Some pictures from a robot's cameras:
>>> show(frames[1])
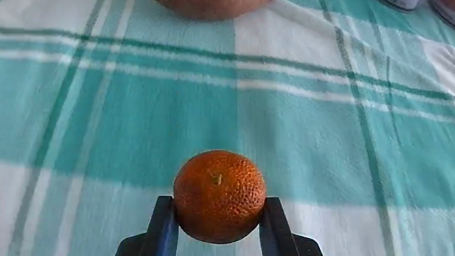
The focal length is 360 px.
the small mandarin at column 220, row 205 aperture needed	2.9 centimetres
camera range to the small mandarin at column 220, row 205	10.1 centimetres
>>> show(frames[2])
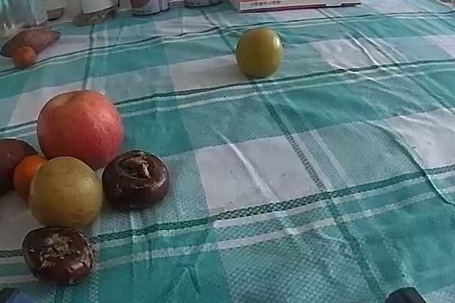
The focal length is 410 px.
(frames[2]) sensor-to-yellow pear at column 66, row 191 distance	23.9 centimetres
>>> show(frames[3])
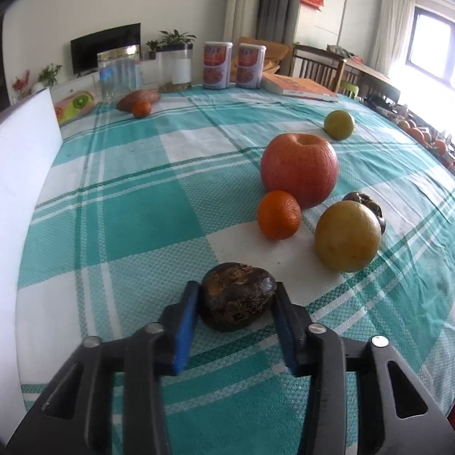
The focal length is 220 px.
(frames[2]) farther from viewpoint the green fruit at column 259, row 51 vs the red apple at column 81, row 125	The green fruit
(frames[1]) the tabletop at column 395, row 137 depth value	20.5 centimetres
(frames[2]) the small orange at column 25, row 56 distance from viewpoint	49.6 centimetres
